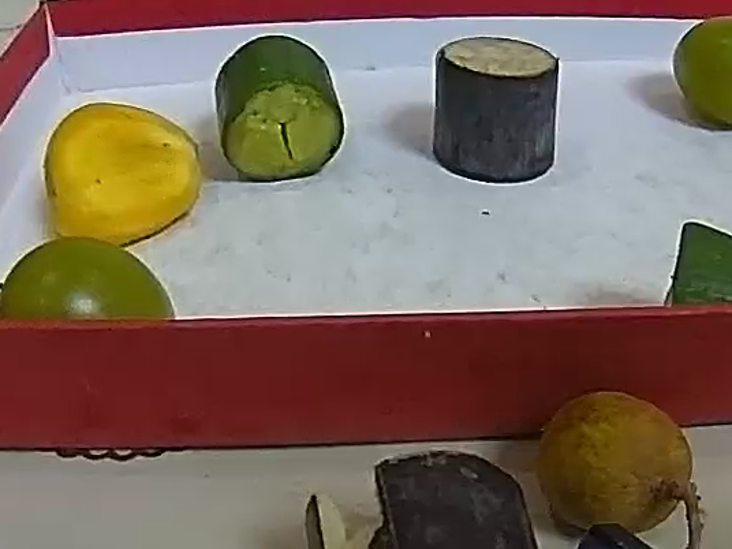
1. Suppose the left side of the image were blacked out. Would the small brown round fruit at (615, 460) be hidden?
No
2. Suppose the left side of the image were blacked out. Would the small brown round fruit at (615, 460) be hidden?
No
3. Measuring x from the photo's centre, increasing to the left, is the dark cylinder at (493, 85)'s horizontal error negative or positive?
Negative
